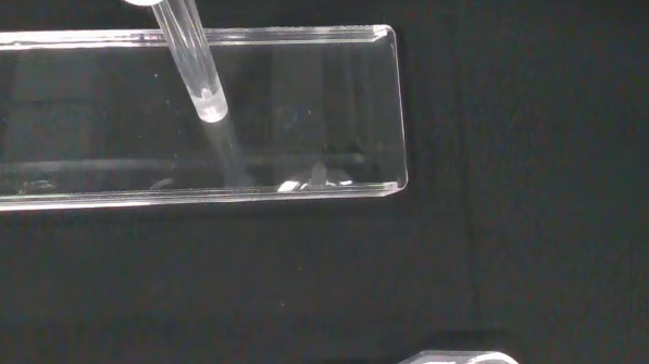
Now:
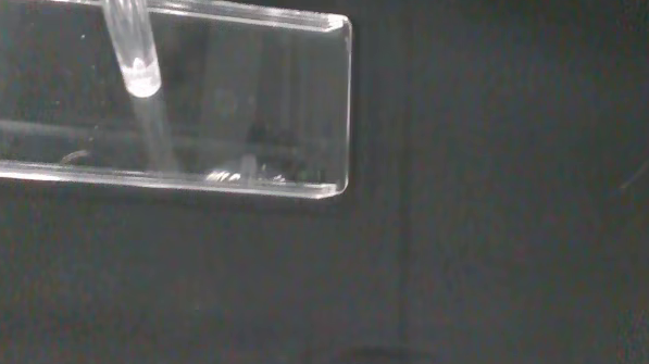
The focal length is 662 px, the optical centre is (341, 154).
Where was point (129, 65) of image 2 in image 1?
[198, 95]
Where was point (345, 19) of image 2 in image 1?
[388, 27]
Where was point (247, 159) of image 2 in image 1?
[312, 167]
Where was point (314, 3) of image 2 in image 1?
[358, 18]
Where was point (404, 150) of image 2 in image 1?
[459, 142]
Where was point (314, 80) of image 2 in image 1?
[366, 88]
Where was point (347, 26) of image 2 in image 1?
[391, 34]
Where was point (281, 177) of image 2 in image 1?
[346, 181]
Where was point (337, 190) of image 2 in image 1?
[399, 187]
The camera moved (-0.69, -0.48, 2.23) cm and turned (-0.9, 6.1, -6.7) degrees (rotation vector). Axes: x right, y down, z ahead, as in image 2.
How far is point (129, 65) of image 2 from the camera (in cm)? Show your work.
Match in image 1: (198, 95)
Lens distortion: small
With the camera's turn undone = (198, 95) rotated by (0.9, -6.1, 6.7) degrees = (131, 62)
Shift in y = 62 − 65 = -3 px, too small to triangulate
Estimated depth ≈ 28.4 cm
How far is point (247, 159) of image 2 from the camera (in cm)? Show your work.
Match in image 1: (312, 167)
Lens distortion: small
With the camera's turn undone = (312, 167) rotated by (0.9, -6.1, 6.7) degrees = (240, 149)
Shift in y = 149 − 159 = -10 px
Pixels from centre = 149 − 154 = -5 px
Depth = (focal length × move down − pixels from centre × move ahead) / shift = (662 × (-0.48) − (-5) × 2.23) / (-10) = (-317.76 − (-11.15)) / (-10) = -306.61 / (-10) = 30.7 cm
